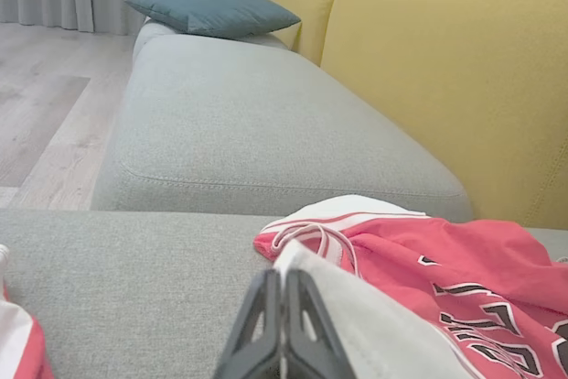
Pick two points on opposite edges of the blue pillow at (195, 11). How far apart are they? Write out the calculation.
True size ≈ 55.7 cm
Edges: (138, 11), (289, 11)
Apparent size = 289 − 138 = 151 px
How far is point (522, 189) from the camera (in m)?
0.667
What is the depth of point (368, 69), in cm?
117.5
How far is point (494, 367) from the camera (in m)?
0.252
